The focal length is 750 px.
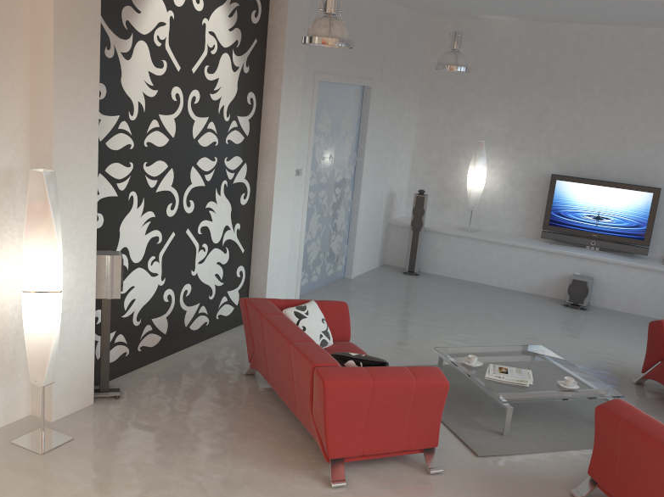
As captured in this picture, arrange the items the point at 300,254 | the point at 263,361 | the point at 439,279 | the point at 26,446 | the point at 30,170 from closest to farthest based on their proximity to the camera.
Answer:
the point at 30,170, the point at 26,446, the point at 263,361, the point at 300,254, the point at 439,279

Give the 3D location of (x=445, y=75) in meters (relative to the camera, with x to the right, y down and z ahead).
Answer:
(1.60, -2.45, 10.80)

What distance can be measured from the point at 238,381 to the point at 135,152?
2.01 metres

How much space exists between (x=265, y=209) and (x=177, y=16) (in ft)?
7.00

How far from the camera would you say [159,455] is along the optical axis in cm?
484

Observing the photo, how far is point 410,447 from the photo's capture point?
495 cm

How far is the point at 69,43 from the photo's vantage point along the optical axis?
15.5ft

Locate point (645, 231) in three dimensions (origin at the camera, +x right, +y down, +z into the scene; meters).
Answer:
(4.00, -0.21, 9.68)

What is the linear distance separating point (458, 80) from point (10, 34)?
726 cm

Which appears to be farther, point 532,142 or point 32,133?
point 532,142

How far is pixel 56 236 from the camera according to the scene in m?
4.51

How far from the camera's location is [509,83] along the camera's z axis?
10.4 m

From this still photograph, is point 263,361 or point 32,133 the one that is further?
point 263,361

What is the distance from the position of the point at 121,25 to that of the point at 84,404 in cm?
273

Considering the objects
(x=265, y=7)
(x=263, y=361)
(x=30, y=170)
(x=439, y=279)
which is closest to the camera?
(x=30, y=170)

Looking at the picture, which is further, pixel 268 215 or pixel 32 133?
pixel 268 215

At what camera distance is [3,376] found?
495 cm

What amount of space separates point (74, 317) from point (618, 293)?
6994 millimetres

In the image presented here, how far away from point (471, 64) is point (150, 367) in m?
6.59

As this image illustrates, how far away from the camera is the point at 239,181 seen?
7127 mm

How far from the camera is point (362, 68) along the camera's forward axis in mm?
9124

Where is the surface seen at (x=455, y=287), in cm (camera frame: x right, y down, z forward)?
(163, 53, 998)

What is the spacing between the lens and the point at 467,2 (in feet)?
29.0
